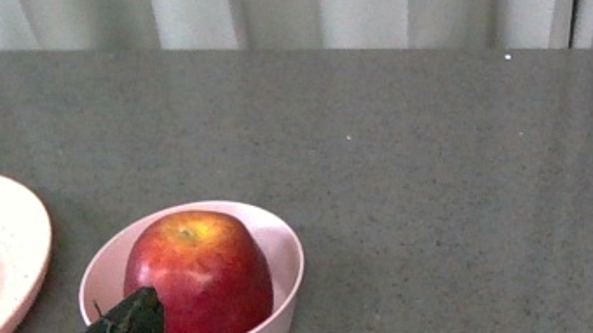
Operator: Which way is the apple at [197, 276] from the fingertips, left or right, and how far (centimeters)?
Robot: 11 cm to the left
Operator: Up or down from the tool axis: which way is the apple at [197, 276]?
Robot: down
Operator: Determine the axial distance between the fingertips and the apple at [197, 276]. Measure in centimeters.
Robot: 19 cm
